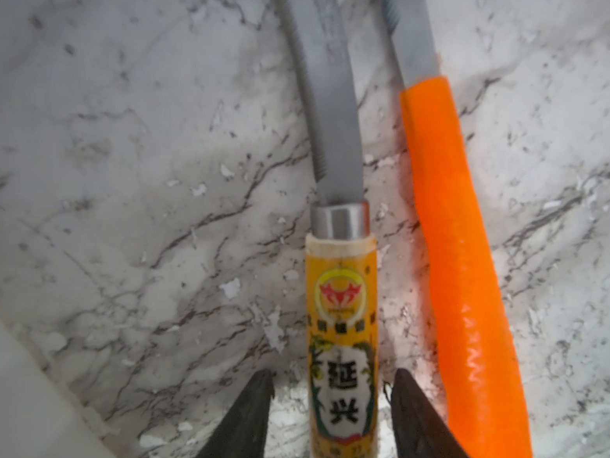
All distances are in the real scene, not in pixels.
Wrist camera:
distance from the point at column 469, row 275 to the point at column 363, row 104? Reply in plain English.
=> It comes to 2 inches.
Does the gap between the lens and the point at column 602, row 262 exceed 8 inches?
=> No.
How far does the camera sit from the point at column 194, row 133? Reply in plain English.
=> The camera is 3 inches from the point at column 194, row 133.
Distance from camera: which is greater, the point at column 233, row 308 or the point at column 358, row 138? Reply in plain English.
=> The point at column 233, row 308 is more distant.
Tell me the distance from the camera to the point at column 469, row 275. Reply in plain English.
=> About 3 inches.
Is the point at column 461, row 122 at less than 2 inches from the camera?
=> No.
